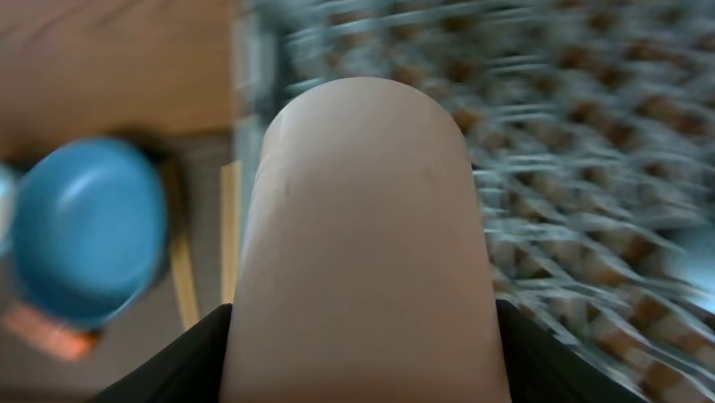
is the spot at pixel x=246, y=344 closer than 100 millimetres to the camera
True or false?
True
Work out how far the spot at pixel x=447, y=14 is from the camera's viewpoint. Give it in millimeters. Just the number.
381
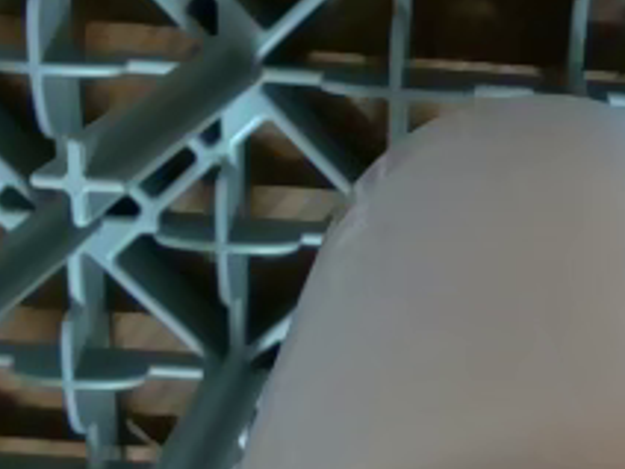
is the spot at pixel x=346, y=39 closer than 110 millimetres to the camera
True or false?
False
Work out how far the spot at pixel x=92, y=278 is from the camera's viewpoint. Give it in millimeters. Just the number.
245
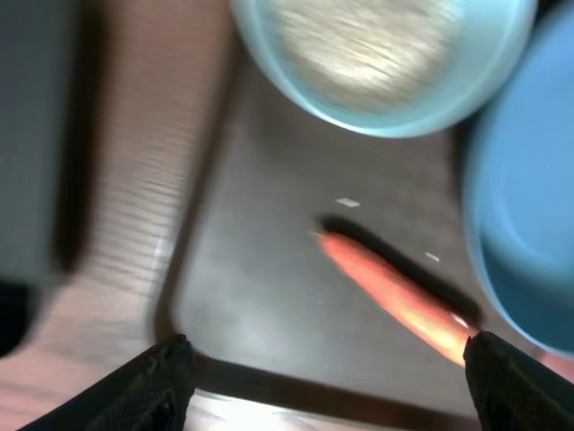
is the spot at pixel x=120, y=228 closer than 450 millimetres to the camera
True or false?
True
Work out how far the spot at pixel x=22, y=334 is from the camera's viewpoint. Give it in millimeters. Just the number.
203
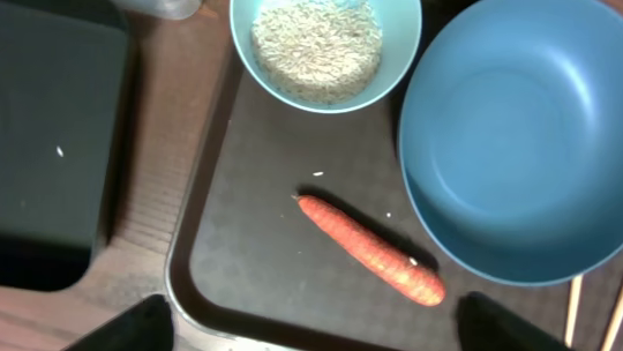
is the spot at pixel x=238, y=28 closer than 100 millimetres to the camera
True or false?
False
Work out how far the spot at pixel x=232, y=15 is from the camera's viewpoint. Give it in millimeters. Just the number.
226
